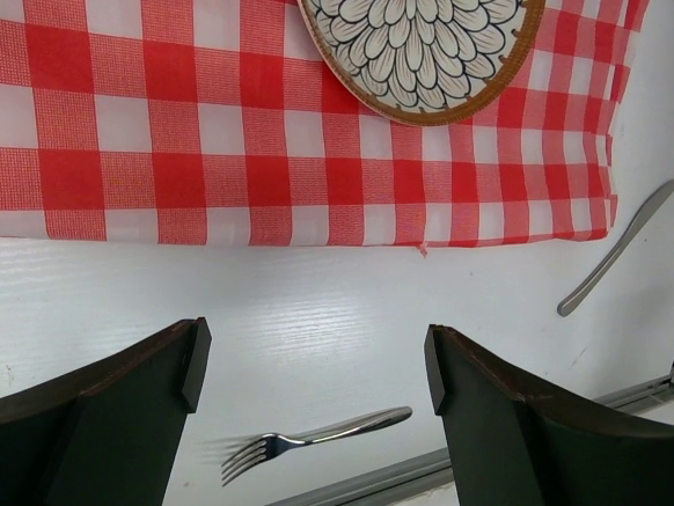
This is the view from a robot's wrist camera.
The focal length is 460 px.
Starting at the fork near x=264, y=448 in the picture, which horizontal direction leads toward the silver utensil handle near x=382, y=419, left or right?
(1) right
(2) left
1
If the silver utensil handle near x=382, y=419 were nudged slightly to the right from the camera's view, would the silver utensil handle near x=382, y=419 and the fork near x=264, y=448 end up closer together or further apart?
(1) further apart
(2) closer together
1
